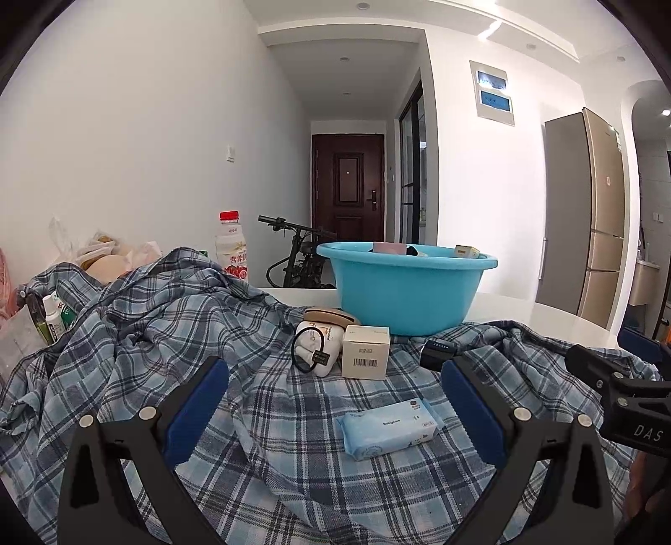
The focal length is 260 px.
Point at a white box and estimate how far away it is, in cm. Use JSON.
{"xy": [364, 343], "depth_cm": 26.8}
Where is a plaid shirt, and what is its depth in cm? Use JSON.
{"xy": [269, 472], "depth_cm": 14.0}
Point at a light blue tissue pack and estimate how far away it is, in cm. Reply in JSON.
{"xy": [383, 430], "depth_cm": 18.0}
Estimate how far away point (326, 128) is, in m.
3.76
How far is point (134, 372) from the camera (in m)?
0.21
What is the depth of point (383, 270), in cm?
31.2
